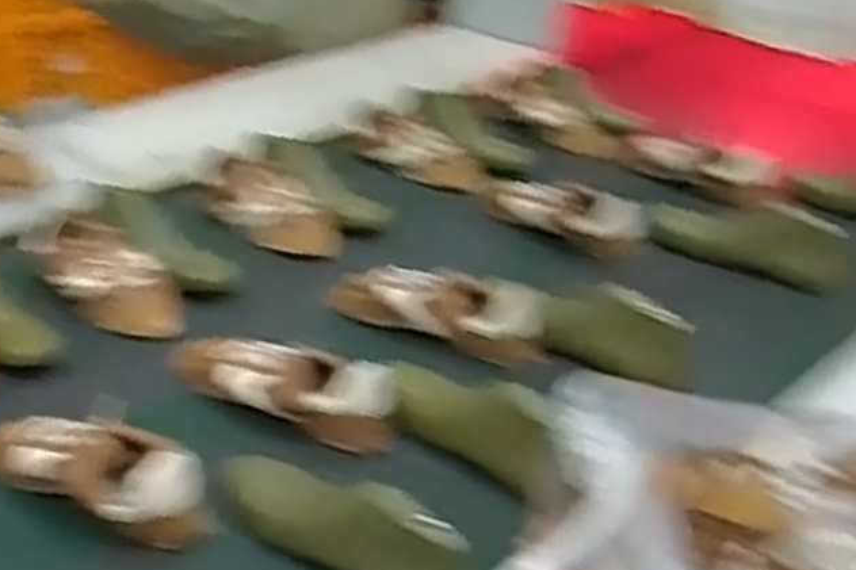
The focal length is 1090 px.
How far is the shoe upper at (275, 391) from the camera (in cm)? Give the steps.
Edges: (169, 362), (394, 415)
True size ≈ 22.6 cm
Apparent size = √((394 − 169)² + (415 − 362)²) = 231 px
Distance from the camera = focal length × true size ÷ apparent size = 1090 × 22.6 ÷ 231 = 106.6 cm
